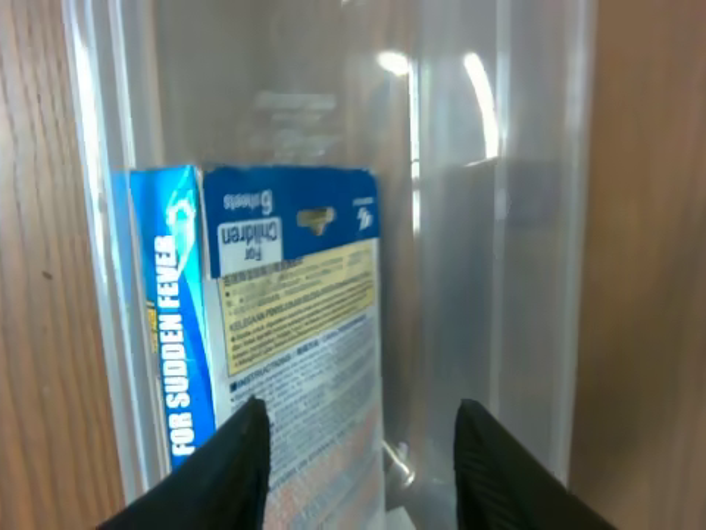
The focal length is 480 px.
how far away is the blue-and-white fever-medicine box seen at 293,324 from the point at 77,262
0.101 m.
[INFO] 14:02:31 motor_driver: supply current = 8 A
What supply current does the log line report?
The log line reports a supply current of 8 A.
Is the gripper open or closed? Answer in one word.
Open
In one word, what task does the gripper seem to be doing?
Picking
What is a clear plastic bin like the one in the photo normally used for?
Storing things
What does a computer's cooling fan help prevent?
Overheating
